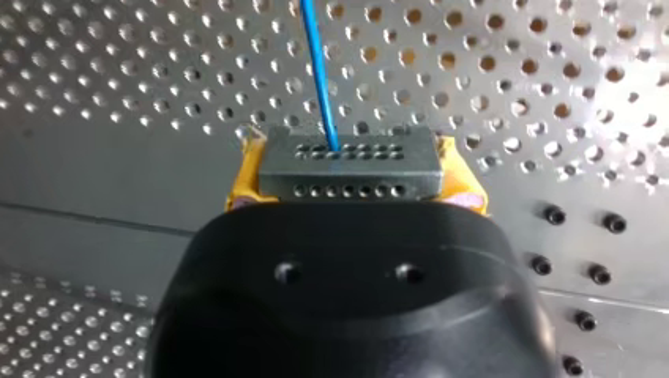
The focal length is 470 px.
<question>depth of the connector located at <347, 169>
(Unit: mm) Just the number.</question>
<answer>111</answer>
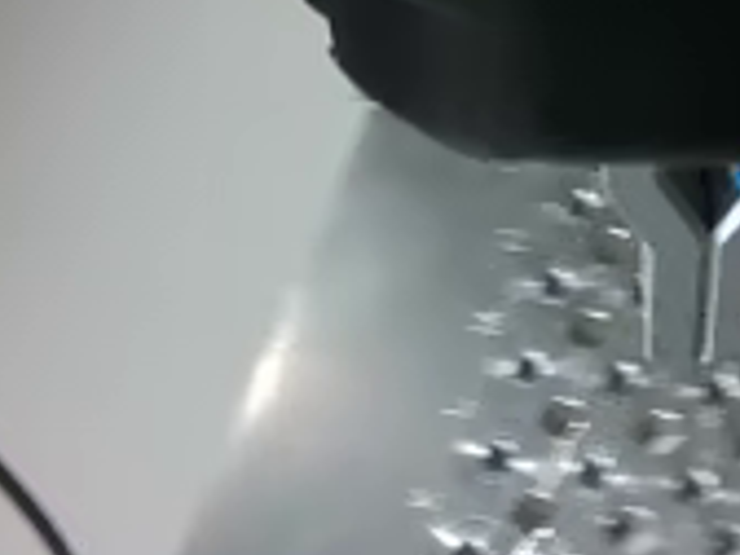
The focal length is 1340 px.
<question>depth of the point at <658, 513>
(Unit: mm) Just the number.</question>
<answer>238</answer>
